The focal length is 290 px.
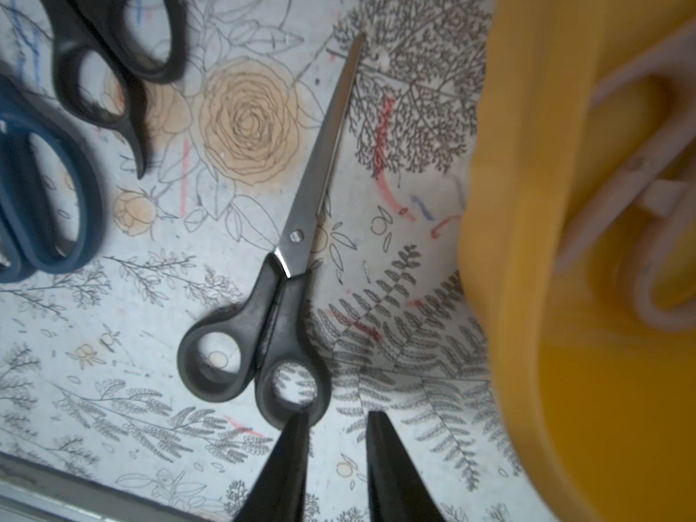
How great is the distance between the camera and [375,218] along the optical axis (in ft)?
0.345

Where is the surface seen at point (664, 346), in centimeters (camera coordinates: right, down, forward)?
(10.2, 2.6, 9.8)

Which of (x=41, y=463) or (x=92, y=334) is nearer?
(x=92, y=334)

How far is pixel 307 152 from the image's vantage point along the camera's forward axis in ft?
0.334

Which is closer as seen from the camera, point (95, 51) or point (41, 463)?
point (95, 51)

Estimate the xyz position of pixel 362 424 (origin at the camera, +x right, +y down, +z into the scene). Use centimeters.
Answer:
(0.6, 6.5, 12.6)

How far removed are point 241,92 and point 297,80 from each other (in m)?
0.020

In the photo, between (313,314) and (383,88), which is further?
(313,314)

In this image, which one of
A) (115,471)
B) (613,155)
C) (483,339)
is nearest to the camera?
(613,155)

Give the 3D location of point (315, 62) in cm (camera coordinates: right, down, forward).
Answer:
(-1.1, -6.0, 9.5)

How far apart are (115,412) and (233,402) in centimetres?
6.1

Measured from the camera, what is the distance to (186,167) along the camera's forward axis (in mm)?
106

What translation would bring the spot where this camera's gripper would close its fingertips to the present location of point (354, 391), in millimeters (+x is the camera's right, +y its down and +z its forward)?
(6, 0, 27)

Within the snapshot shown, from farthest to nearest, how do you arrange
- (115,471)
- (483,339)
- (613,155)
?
(115,471) → (483,339) → (613,155)

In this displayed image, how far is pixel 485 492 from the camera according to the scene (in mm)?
128

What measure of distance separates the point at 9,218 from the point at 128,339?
0.060m

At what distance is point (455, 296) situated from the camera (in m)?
0.109

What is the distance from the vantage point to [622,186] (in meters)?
0.085

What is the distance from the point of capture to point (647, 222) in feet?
0.295

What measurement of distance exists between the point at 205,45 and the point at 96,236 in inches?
3.08

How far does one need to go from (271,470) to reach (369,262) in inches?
2.62

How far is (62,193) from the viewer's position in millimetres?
113

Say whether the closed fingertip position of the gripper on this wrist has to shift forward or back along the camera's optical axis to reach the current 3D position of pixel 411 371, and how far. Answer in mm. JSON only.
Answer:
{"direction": "forward", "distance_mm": 22}

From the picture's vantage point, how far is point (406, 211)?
10.4cm

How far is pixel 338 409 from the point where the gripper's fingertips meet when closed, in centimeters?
3.1

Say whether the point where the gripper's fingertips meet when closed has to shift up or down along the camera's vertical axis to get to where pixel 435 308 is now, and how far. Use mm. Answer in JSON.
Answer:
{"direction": "up", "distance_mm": 34}

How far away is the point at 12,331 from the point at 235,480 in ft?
0.403
